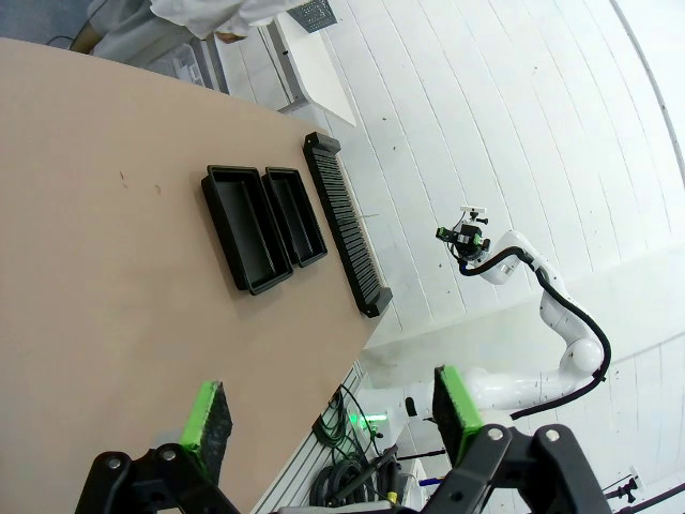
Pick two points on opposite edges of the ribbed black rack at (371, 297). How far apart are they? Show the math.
True size ≈ 47.2 cm
Edges: (316, 132), (379, 313)
Apparent size = √((379 − 316)² + (313 − 132)²) = 192 px
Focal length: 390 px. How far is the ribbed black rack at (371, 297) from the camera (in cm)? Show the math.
Depth = focal length × true size ÷ apparent size = 390 × 47.2 ÷ 192 = 95.9 cm
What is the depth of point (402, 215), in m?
2.065
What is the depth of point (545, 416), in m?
2.013
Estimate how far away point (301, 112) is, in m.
2.035
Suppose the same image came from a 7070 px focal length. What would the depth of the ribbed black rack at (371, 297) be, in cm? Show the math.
Depth = focal length × true size ÷ apparent size = 7070 × 47.2 ÷ 192 = 1738.0 cm
